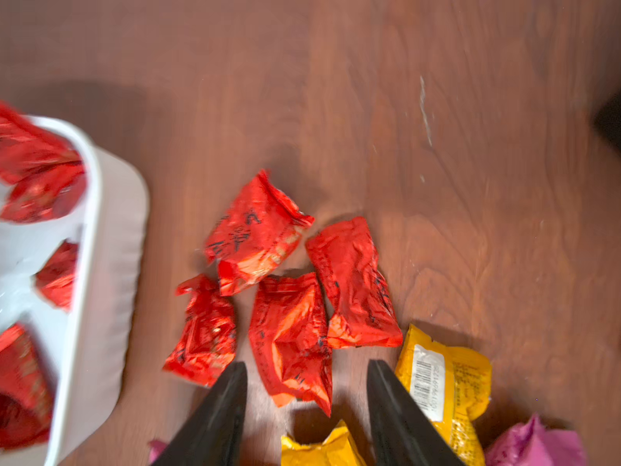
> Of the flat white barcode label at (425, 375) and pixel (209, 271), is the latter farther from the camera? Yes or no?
Yes
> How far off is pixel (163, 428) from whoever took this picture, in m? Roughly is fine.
Its depth is about 0.22m.
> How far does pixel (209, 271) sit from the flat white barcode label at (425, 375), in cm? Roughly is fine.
Approximately 18cm.
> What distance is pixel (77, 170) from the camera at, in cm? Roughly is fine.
The camera is 22cm from pixel (77, 170).
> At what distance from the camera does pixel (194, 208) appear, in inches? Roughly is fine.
It's about 9in away.
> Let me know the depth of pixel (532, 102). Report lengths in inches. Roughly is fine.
It's roughly 8in from the lens.
